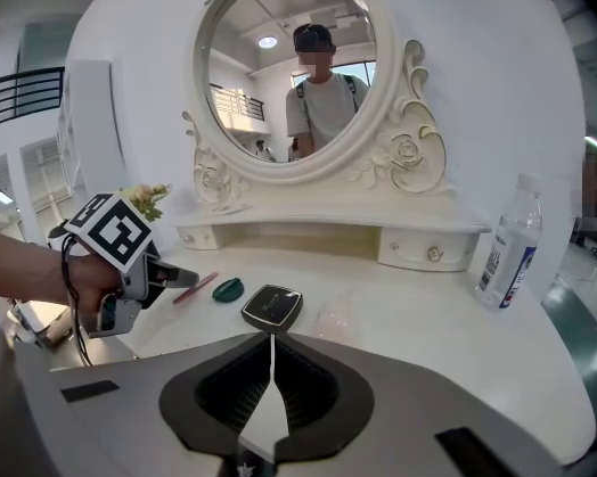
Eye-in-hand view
Query: How far is the point at [219, 281] from where the picture was taken, in centimeters? No need to be exact.
Result: 30 cm
Query: Range to the point at [333, 182], in centimeters? No need to be exact.
Result: 38 cm
Query: Is the point at [166, 173] or is the point at [131, 174] the farther one from the camera?
Result: the point at [131, 174]
